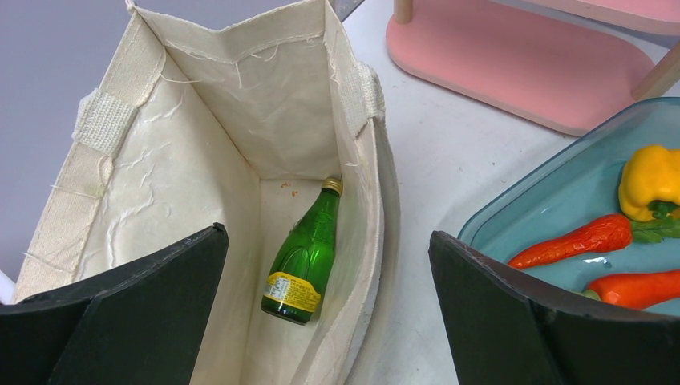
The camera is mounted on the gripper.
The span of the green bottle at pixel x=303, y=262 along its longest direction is 18.8 cm.
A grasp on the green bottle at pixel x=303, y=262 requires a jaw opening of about 6.3 cm.
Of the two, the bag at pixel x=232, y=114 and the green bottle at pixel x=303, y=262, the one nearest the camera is the bag.
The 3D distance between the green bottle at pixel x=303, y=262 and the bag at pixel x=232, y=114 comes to 18.4 cm.
